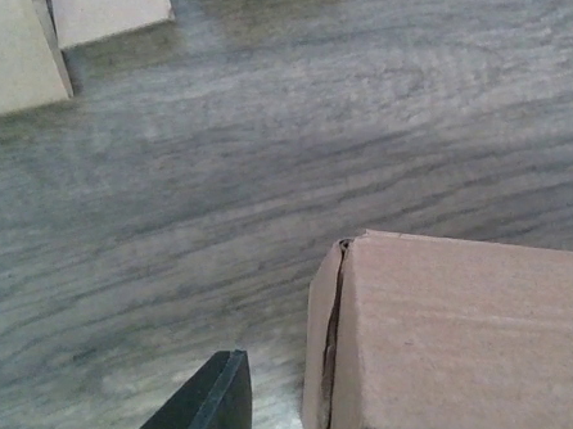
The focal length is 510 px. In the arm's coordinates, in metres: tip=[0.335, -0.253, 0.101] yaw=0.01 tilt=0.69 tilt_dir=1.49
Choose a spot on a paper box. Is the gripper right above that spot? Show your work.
Paper box: pixel (446, 342)
Spot straight below the gripper: (328, 379)
Gap right in the picture ≈ 0.016 m
Gap up in the picture ≈ 0.008 m
Picture right, in the arm's axes = (cos(yaw), sin(yaw)) = (cos(0.01), sin(0.01)) = (1.000, 0.010)
Picture up, in the arm's axes = (-sin(yaw), cos(yaw)) = (-0.010, 1.000)
Move = gap right × picture right + gap up × picture up = 0.016 × (1.000, 0.010) + 0.008 × (-0.010, 1.000) = (0.016, 0.008) m
Target = tip + move = (0.335, -0.253) + (0.016, 0.008) = (0.351, -0.245) m
Distance to move = √(0.016² + 0.008²) = 0.018 m
Lined up (within 0.02 m)? 0.018 < 0.02, so yes
